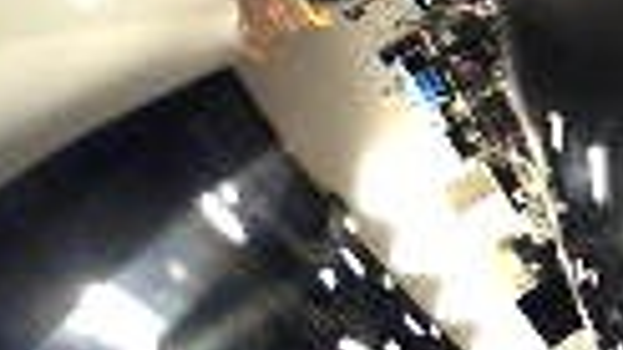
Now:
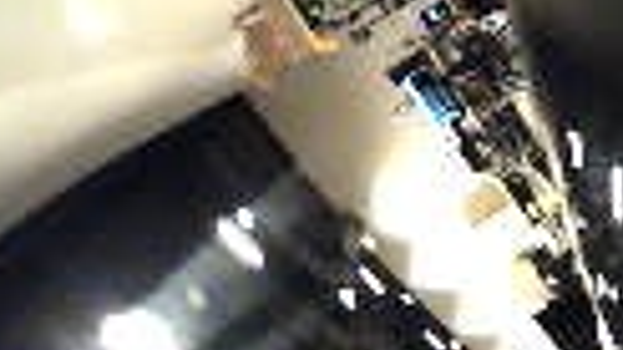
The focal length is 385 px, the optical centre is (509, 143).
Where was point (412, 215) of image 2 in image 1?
[397, 198]
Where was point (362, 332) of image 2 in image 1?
[341, 313]
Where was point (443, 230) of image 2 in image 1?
[427, 215]
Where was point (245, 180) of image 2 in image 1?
[231, 153]
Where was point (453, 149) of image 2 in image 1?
[441, 134]
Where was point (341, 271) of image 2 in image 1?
[323, 251]
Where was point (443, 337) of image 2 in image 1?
[422, 322]
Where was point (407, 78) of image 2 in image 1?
[399, 58]
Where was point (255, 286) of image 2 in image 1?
[236, 261]
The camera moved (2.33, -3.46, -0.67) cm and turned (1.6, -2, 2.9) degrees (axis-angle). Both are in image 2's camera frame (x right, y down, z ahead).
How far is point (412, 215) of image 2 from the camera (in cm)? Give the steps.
In image 1: (397, 198)
Lens distortion: small
Corrected for the turn = (397, 198) rotated by (-1.6, 2, -2.9) degrees = (414, 214)
Parallax in x = 414 - 412 = 2 px, too small to triangulate
Estimated depth ~ 568.1 cm
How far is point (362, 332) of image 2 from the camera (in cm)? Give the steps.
In image 1: (341, 313)
Lens distortion: too large to triangulate
Estimated depth ~ 449.0 cm
